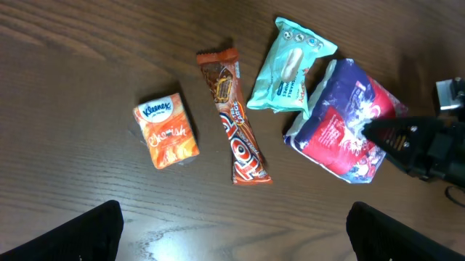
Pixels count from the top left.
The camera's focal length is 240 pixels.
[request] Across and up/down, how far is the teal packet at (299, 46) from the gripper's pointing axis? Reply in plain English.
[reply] Aligning the claw with the teal packet at (299, 46) in the gripper's frame takes 78 millimetres right and 39 millimetres up.
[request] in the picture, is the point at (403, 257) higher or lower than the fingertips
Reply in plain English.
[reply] The point at (403, 257) is lower in the picture.
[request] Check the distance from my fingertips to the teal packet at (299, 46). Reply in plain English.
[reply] The teal packet is located 245 millimetres from the end effector's fingertips.
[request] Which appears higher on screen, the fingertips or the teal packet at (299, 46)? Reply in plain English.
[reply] In the picture, the teal packet at (299, 46) appears higher than the fingertips.
